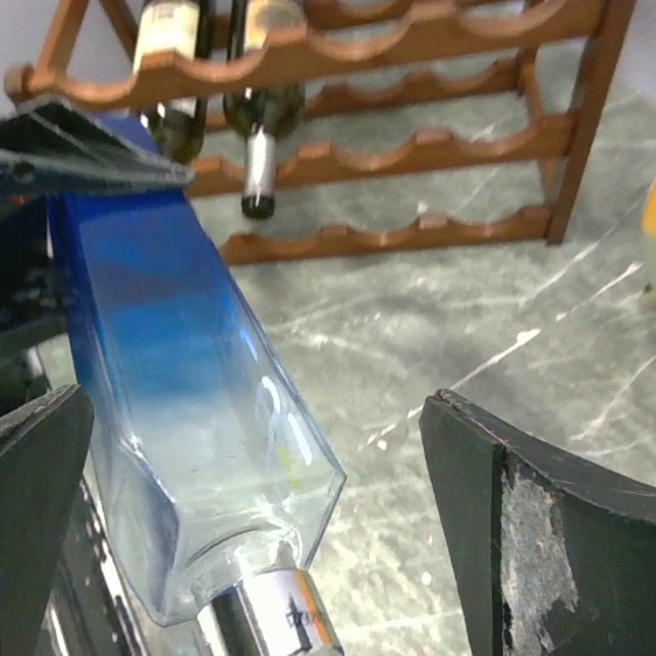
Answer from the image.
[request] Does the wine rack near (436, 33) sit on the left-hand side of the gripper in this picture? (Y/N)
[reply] N
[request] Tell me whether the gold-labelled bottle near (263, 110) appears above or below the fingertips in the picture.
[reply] above
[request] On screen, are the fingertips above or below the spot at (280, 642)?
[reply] above
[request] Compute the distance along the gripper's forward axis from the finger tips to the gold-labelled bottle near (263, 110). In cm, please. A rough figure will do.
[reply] 39 cm
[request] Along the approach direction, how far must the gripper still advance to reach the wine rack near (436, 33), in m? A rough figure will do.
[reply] 0.32 m
